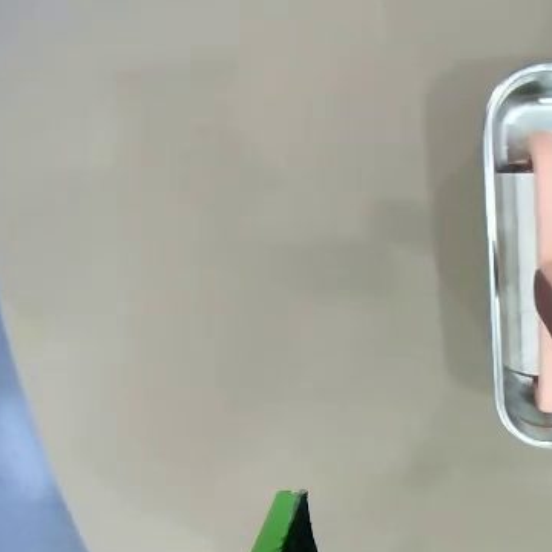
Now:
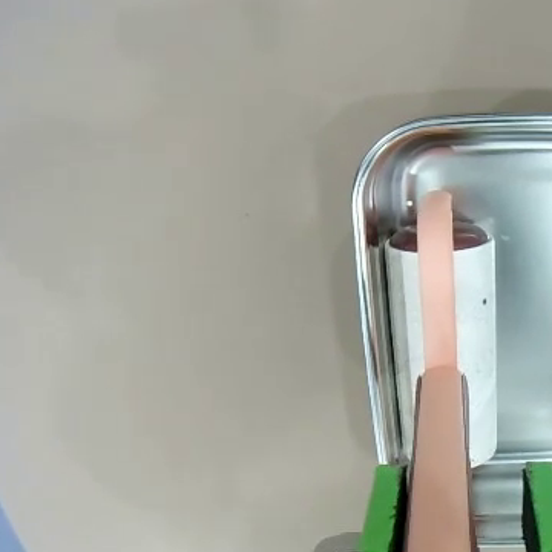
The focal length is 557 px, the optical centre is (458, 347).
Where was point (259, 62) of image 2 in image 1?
[374, 29]
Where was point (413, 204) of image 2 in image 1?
[509, 147]
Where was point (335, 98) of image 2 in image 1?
[441, 61]
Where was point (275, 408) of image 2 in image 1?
[374, 342]
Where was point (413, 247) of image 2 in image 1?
[528, 169]
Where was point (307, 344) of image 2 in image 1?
[409, 277]
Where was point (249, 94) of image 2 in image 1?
[364, 55]
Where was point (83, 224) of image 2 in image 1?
[189, 172]
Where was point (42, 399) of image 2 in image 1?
[121, 353]
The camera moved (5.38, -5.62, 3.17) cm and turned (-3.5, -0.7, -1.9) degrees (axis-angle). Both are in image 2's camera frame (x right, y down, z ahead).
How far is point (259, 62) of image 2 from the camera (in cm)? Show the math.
Same point in image 1: (374, 29)
Lens distortion: too large to triangulate
Depth ≈ 21.7 cm
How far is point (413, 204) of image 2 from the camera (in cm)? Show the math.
Same point in image 1: (509, 147)
Lens distortion: too large to triangulate
Depth ≈ 23.6 cm
